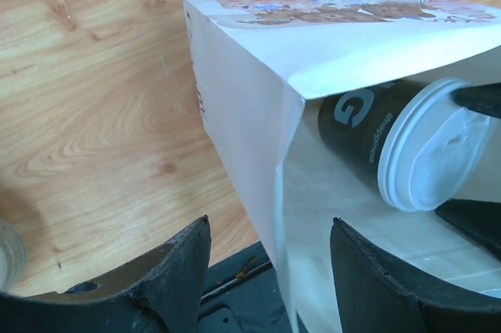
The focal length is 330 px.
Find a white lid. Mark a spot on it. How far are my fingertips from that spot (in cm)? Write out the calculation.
Where the fingertips would meet: at (270, 224), depth ≈ 14.9 cm
White lid: at (439, 136), depth ≈ 18.6 cm
Forward = object depth - fingertip depth = 18.6 - 14.9 = 3.7 cm
Right of the fingertips ≈ 9.5 cm
Down from the fingertips ≈ -4.5 cm
Distance = √(forward² + right² + down²) = √(3.7² + 9.5² + (-4.5)²) = 11.1 cm
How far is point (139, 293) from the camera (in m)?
0.069
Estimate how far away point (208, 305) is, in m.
0.365
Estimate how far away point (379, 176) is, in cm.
20.0
